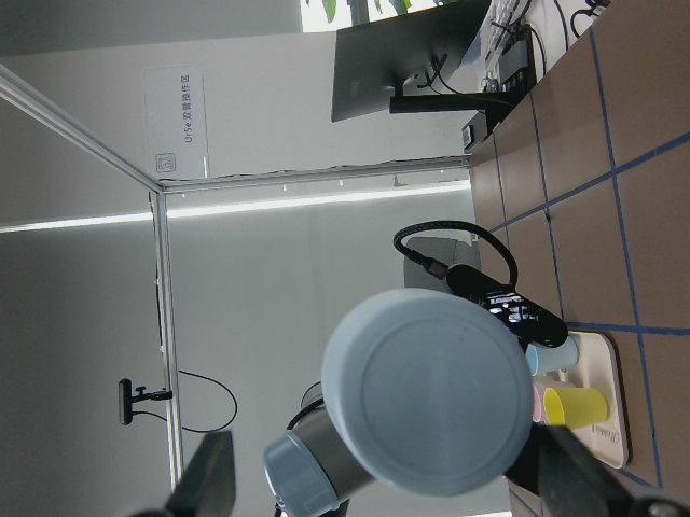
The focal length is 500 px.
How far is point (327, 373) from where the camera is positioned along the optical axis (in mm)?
210

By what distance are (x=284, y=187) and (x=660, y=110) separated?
117.9 centimetres

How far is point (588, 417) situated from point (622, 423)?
0.054m

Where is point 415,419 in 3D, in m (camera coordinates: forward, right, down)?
(0.169, 0.023, 0.054)

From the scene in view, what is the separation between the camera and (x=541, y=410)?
37.42 inches

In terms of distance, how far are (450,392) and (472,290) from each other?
0.225m

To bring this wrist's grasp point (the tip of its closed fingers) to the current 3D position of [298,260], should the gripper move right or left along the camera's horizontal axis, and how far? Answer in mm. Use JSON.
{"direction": "left", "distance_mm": 242}

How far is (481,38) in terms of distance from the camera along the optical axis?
4.478ft

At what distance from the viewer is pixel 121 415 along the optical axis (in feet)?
4.431

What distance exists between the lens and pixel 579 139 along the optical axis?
2.818 feet

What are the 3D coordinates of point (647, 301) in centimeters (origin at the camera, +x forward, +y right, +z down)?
(71.5, 42.9, 6.1)

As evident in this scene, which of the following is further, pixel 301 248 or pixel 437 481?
pixel 301 248

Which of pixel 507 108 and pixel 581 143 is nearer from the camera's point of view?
pixel 581 143

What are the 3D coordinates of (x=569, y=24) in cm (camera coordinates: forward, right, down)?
(93.2, 41.5, -43.8)

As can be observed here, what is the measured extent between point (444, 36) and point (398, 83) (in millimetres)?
185

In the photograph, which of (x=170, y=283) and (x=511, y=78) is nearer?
(x=511, y=78)

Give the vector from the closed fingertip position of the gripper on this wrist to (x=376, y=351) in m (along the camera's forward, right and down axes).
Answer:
(0.013, -0.002, -0.025)

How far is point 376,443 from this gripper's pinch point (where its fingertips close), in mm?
9

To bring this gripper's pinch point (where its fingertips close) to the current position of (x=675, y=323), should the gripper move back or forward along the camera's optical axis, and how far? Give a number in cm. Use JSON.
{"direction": "forward", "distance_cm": 50.0}

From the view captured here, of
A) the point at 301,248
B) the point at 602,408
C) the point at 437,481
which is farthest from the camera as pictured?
the point at 301,248

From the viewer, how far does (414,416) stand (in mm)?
170

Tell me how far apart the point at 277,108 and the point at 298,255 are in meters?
0.991

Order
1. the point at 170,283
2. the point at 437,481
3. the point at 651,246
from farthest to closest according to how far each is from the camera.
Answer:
the point at 170,283, the point at 651,246, the point at 437,481

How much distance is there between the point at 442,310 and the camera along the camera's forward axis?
178 mm

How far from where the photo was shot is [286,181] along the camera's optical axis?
159.5 centimetres

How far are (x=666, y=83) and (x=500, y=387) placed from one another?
2.093 feet

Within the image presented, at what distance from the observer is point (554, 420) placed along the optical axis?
877 mm
